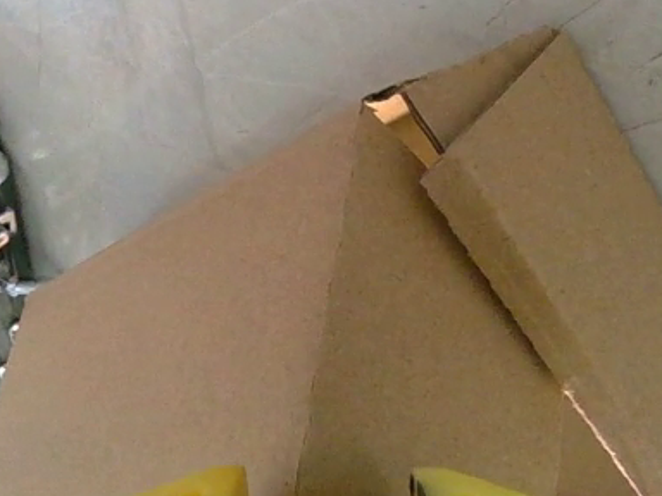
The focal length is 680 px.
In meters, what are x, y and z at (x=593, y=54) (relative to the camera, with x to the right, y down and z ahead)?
(0.051, -0.038, 0.133)

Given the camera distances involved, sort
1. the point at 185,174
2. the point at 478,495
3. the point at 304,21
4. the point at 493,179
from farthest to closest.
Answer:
the point at 185,174
the point at 304,21
the point at 493,179
the point at 478,495

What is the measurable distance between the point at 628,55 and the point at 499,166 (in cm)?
3.7

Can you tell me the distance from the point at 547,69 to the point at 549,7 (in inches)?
0.59

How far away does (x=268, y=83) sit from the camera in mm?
198

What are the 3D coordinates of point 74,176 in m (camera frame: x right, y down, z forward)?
(-0.126, -0.035, 0.329)

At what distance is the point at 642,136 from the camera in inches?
5.39

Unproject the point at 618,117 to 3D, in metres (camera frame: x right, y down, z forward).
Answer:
(0.058, -0.026, 0.138)

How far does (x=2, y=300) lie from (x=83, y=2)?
28.5 cm

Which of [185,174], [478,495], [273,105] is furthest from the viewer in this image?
[185,174]

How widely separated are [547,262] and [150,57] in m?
0.161

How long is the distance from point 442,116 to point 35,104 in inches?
9.78

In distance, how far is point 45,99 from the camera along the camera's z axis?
29.9 centimetres

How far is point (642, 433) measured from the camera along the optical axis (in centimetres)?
12.6

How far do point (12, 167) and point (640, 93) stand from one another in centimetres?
34.3

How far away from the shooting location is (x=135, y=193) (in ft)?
0.981

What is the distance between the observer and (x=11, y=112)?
1.091 ft

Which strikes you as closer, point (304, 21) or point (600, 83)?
point (600, 83)

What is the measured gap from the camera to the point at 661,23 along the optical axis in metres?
0.122

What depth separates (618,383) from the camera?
0.412 ft

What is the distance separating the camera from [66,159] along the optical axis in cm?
32.5

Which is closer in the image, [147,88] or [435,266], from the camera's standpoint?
[435,266]

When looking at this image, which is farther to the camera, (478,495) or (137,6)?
(137,6)
